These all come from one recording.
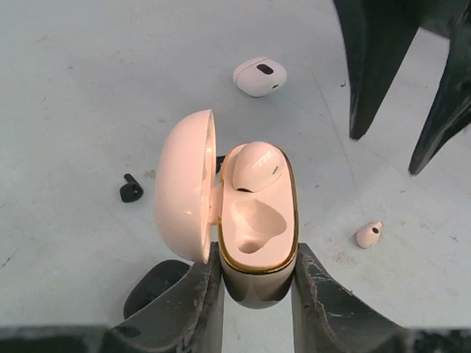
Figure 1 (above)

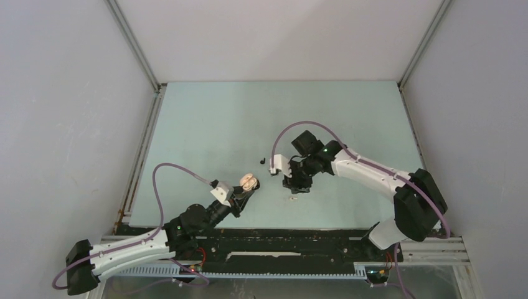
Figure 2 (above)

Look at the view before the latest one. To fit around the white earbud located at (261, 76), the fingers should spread 0.054 m.
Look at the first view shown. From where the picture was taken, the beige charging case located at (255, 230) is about 0.118 m away.
